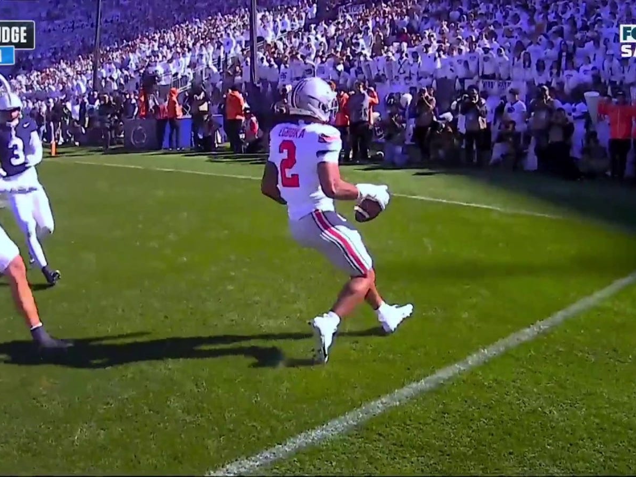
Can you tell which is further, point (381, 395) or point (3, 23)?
point (3, 23)

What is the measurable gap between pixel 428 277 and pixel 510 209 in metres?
3.97

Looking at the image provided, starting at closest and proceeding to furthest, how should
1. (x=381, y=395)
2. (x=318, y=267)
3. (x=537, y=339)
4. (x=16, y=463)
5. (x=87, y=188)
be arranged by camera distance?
(x=16, y=463) < (x=381, y=395) < (x=537, y=339) < (x=318, y=267) < (x=87, y=188)

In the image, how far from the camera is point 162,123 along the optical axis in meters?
22.5

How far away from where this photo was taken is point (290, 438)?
4605mm

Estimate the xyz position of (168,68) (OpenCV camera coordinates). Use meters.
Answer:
(-4.04, -4.60, 25.82)

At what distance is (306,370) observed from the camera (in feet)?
18.5

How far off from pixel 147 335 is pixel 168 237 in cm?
385

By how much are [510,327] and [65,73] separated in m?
20.2

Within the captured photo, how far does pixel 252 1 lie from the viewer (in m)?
23.2

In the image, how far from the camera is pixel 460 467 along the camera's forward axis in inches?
169

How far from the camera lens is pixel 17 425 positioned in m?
4.81

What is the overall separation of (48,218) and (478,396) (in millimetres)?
4712

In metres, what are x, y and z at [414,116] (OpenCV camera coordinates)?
(1.79, -2.26, 17.56)

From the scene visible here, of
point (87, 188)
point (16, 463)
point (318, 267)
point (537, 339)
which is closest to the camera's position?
point (16, 463)

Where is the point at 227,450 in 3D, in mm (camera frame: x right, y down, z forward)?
(-425, 993, 4458)

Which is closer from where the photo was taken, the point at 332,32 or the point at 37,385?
the point at 37,385

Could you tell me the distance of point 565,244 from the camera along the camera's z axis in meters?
9.52

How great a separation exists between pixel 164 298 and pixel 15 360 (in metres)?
1.74

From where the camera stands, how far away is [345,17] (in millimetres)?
25678

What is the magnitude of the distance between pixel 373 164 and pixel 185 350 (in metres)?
11.5

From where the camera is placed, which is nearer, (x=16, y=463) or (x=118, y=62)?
(x=16, y=463)

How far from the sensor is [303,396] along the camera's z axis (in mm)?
5194
